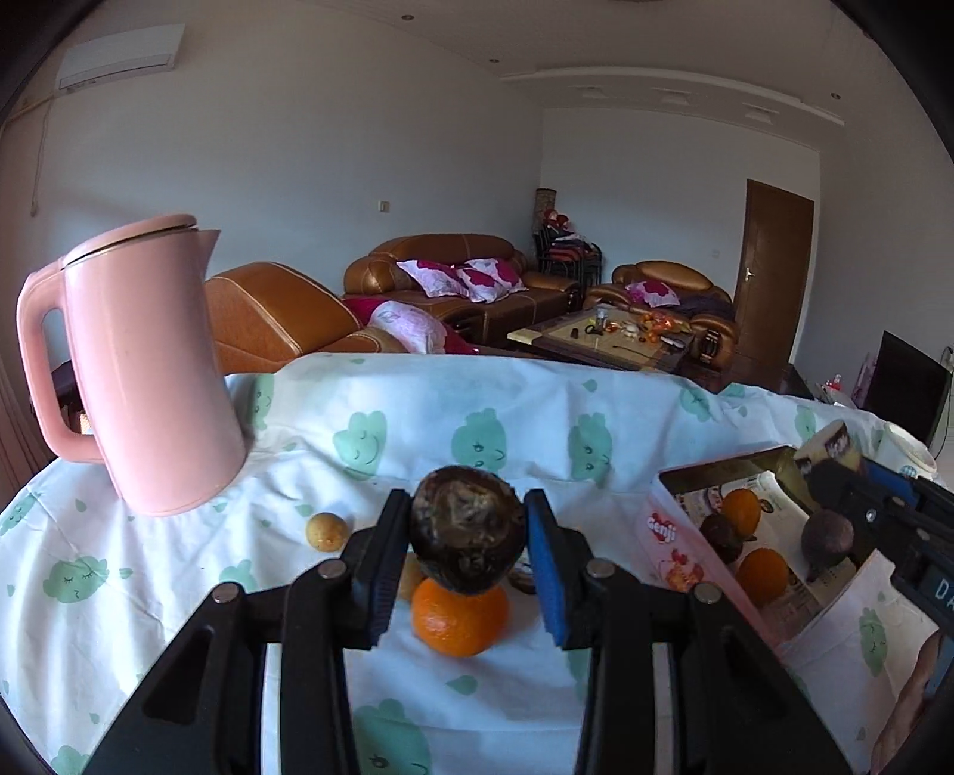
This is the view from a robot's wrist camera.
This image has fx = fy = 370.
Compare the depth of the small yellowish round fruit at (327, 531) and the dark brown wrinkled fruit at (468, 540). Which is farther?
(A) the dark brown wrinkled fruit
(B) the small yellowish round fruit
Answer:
(B) the small yellowish round fruit
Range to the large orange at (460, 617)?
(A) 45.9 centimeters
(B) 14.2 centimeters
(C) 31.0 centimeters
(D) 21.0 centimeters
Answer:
(B) 14.2 centimeters
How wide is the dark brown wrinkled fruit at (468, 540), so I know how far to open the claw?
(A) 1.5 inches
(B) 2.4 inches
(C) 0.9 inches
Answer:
(A) 1.5 inches
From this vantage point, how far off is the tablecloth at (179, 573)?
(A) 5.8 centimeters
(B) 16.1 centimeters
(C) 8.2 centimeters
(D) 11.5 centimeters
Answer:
(B) 16.1 centimeters
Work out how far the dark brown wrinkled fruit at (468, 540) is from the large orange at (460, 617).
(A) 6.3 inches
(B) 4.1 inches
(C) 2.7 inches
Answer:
(C) 2.7 inches
